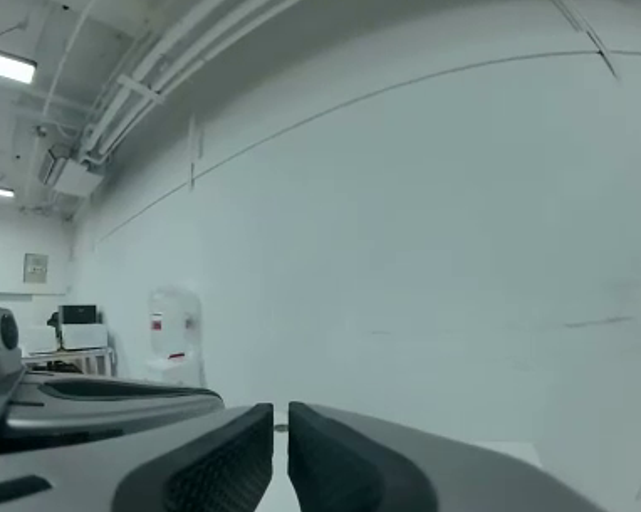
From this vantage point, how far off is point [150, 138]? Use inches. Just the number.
89.4
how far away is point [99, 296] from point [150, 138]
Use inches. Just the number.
84.2
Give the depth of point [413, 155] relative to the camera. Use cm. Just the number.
102.7
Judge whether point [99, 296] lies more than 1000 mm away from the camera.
Yes.
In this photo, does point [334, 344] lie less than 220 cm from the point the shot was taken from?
Yes.
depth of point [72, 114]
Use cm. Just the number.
200.1
